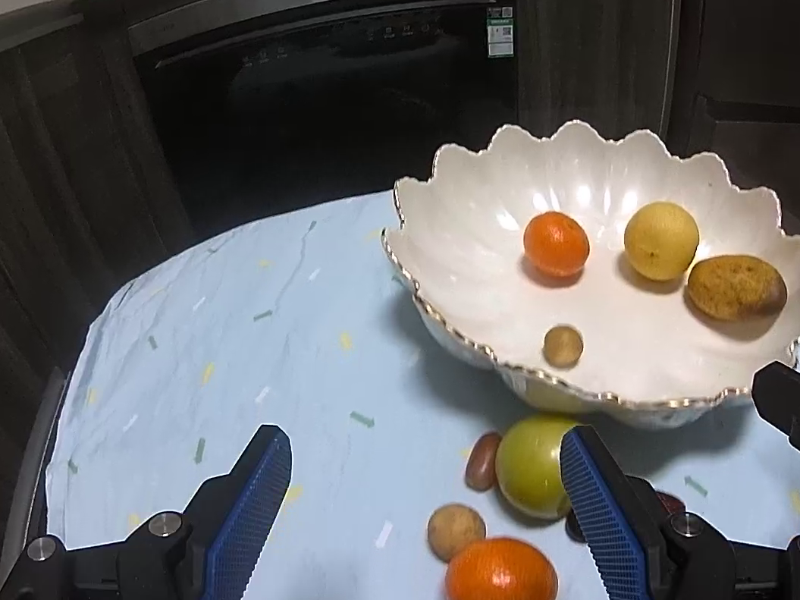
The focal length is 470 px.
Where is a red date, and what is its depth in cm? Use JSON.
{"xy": [482, 460], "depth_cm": 21.9}
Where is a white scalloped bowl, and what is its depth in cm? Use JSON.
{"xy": [476, 251], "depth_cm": 33.8}
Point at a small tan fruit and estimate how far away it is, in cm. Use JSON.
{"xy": [563, 344], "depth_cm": 25.2}
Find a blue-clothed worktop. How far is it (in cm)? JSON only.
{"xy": [249, 343], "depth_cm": 30.4}
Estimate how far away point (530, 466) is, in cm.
18.7
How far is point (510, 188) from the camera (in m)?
0.364
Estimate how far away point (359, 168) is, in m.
0.754
